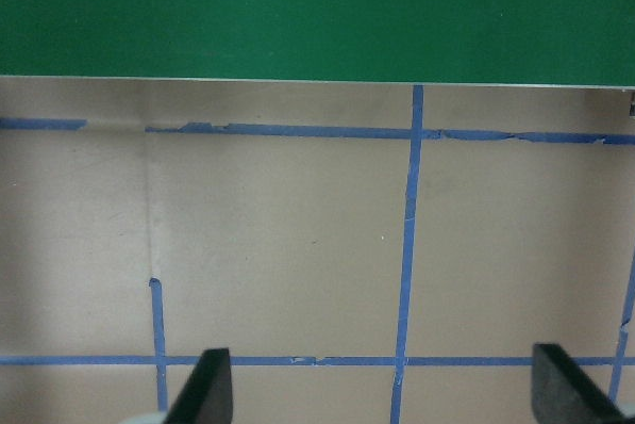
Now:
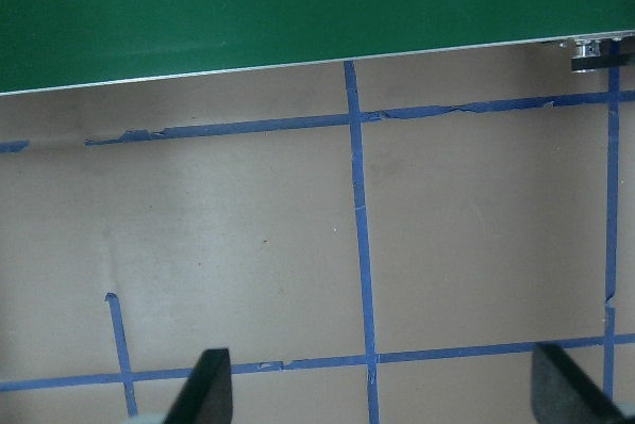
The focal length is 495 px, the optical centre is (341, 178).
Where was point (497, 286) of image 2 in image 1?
[526, 304]
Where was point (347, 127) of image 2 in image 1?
[408, 142]
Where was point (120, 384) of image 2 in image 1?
[153, 366]
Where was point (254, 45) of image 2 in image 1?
[346, 60]
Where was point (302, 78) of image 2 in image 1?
[371, 89]
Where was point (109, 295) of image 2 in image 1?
[152, 280]
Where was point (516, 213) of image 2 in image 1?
[553, 239]
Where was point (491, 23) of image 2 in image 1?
[574, 67]
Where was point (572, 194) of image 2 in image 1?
[607, 226]
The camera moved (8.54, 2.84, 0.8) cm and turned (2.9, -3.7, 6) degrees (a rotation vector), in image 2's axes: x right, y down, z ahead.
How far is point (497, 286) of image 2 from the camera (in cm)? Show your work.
Same point in image 1: (526, 304)
Lens distortion: small
With the camera's turn undone = (526, 304) rotated by (-2.9, 3.7, -6) degrees = (580, 312)
Parallax in x = 580 - 497 = 83 px
Pixels from centre = 580 - 341 = 239 px
Depth = (focal length * move right - pixels from centre * move ahead) / parallax = (495 * 8.54 - 239 * 0.8) / 83 = (4227.3 - 191.2) / 83 = 4036.1 / 83 = 48.6 cm
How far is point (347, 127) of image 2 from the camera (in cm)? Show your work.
Same point in image 1: (408, 142)
Lens distortion: small
With the camera's turn undone = (408, 142) rotated by (-2.9, 3.7, -6) degrees = (438, 158)
Parallax in x = 438 - 347 = 91 px
Pixels from centre = 438 - 341 = 97 px
Depth = (focal length * move right - pixels from centre * move ahead) / parallax = (495 * 8.54 - 97 * 0.8) / 91 = (4227.3 - 77.6) / 91 = 4149.7 / 91 = 45.6 cm
